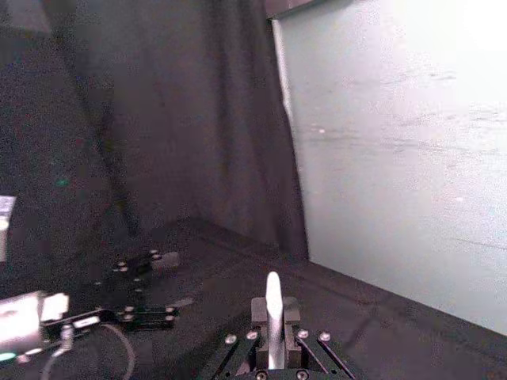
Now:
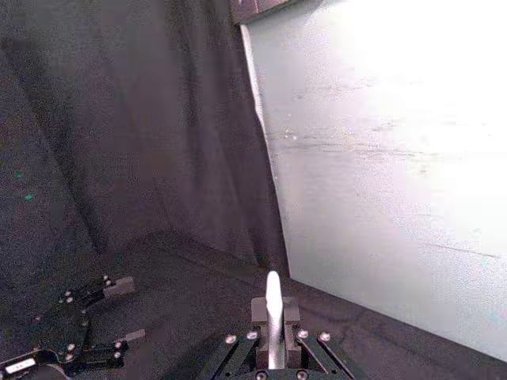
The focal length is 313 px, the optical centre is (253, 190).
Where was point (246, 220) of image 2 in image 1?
[271, 210]
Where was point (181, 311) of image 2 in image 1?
[215, 290]
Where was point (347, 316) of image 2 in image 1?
[374, 299]
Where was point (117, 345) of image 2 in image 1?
[169, 310]
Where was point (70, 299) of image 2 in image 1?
[124, 269]
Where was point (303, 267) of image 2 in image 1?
[324, 257]
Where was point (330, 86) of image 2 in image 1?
[360, 81]
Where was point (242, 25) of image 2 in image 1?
[274, 20]
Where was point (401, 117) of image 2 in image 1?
[430, 113]
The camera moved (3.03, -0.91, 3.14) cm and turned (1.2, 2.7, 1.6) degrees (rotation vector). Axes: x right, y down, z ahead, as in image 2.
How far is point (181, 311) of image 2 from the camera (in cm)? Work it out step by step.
Match in image 1: (215, 290)
Lens distortion: small
Corrected for the turn = (215, 290) rotated by (-1.2, -2.7, -1.6) degrees = (203, 299)
Parallax in x = 203 − 181 = 22 px
Pixels from centre = 203 − 253 = -50 px
Depth = (focal length × move right − pixels from centre × move ahead) ÷ parallax = (313 × 3.03 − (-50) × 3.14) ÷ 22 = (948.39 − (-157)) ÷ 22 = 1105.39 ÷ 22 = 50.2 cm
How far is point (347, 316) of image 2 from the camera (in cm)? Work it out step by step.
Match in image 1: (374, 299)
Lens distortion: small
Corrected for the turn = (374, 299) rotated by (-1.2, -2.7, -1.6) degrees = (361, 301)
Parallax in y = 301 − 316 = -15 px
Pixels from centre = 301 − 190 = 111 px
Depth = (focal length × move down − pixels from centre × move ahead) ÷ parallax = (313 × (-0.91) − 111 × 3.14) ÷ (-15) = (-284.83 − 348.54) ÷ (-15) = -633.37 ÷ (-15) = 42.2 cm
